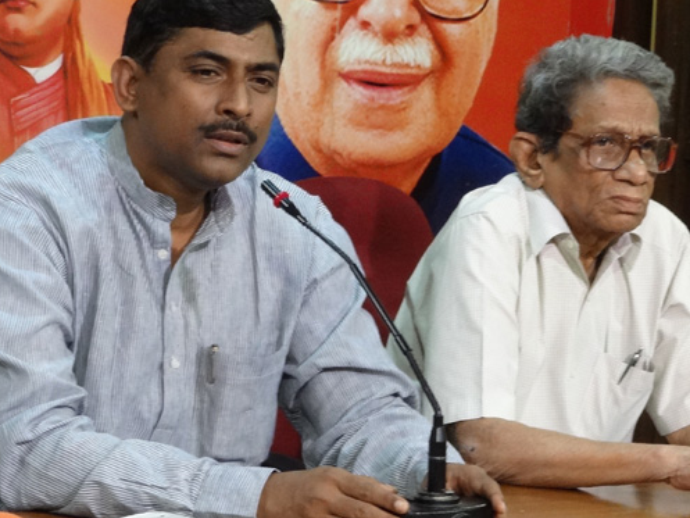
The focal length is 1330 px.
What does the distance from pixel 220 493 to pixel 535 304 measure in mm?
963

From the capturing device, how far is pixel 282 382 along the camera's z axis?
7.15 feet

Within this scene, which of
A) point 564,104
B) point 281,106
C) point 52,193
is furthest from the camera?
point 281,106

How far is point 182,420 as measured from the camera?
2.02 metres

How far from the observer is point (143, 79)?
2.04 m

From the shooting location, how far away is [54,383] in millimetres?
1694

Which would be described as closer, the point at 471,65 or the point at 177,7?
the point at 177,7

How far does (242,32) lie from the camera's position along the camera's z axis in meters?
1.98

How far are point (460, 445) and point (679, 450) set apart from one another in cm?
37

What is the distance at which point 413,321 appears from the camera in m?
2.49

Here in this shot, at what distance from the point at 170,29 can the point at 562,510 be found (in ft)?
2.96

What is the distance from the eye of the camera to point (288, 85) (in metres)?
2.97

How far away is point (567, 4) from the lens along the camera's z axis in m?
3.32

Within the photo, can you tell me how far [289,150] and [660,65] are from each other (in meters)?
0.89

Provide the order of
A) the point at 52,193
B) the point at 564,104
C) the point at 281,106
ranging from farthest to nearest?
the point at 281,106 > the point at 564,104 > the point at 52,193

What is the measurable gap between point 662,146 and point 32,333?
1.26 metres

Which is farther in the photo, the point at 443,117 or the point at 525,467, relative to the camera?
the point at 443,117

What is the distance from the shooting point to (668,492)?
203 cm

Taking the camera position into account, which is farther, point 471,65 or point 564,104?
point 471,65

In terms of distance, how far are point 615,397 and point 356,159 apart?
886 millimetres

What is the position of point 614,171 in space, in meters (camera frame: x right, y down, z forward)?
(0.49, -0.16, 2.41)

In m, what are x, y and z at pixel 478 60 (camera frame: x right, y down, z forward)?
(0.32, -0.48, 3.18)

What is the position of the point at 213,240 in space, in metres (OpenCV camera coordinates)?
(-0.20, -0.03, 2.06)
